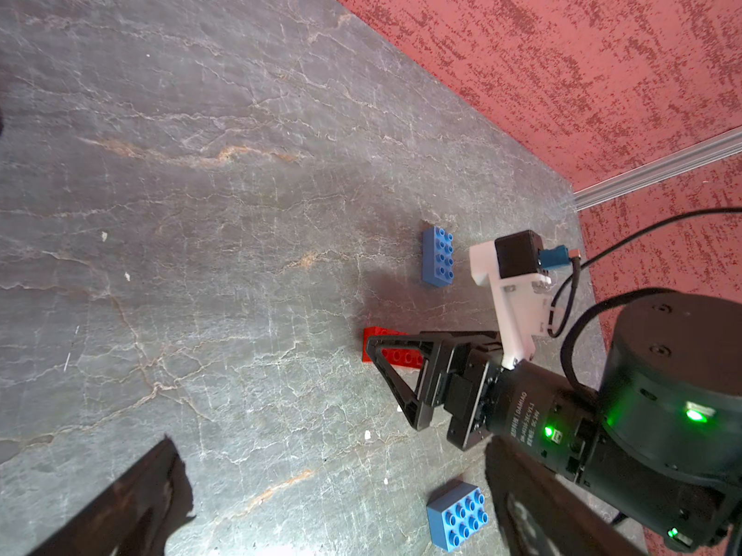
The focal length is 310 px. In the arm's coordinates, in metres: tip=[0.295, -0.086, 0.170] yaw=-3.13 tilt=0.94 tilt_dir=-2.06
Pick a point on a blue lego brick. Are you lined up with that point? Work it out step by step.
Blue lego brick: at (455, 512)
Where the gripper would land, going straight down: (208, 414)
Gap right in the image ~ 0.235 m
Gap up in the image ~ -0.092 m
Image right, in the arm's axes = (cos(yaw), sin(yaw)) = (cos(-3.13), sin(-3.13)) = (-1.000, -0.012)
Image up, in the arm's axes = (-sin(yaw), cos(yaw)) = (0.012, -1.000)
Move = gap right * image right + gap up * image up = 0.235 * (-1.000, -0.012) + (-0.092) * (0.012, -1.000) = (-0.236, 0.089) m
Target = tip + move = (0.295, -0.086) + (-0.236, 0.089) = (0.059, 0.003) m
Length of the move = sqrt((-0.236)**2 + 0.089**2) = 0.252 m
Lined up (within 0.02 m)? 0.252 >= 0.02, so no
